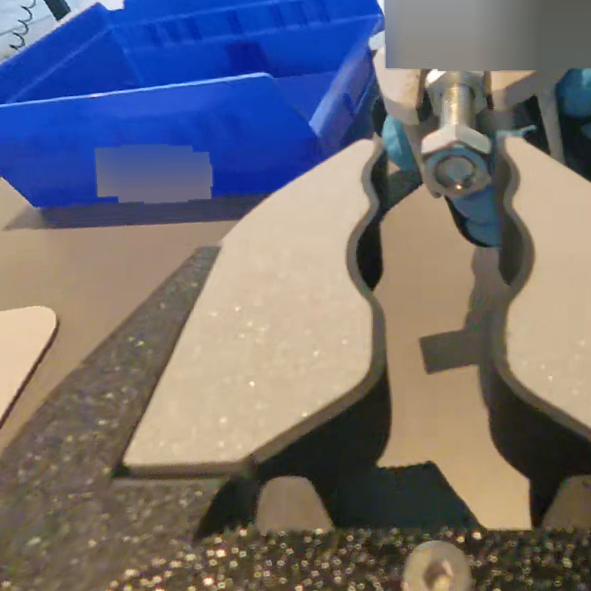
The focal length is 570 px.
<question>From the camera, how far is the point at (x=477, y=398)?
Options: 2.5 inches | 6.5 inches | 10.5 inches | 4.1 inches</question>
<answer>10.5 inches</answer>
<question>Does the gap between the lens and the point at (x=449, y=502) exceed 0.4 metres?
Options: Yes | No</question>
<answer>No</answer>
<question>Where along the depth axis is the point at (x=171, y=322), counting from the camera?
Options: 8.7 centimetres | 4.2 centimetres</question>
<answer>8.7 centimetres</answer>
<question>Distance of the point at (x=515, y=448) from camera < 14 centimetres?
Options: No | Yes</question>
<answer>Yes</answer>
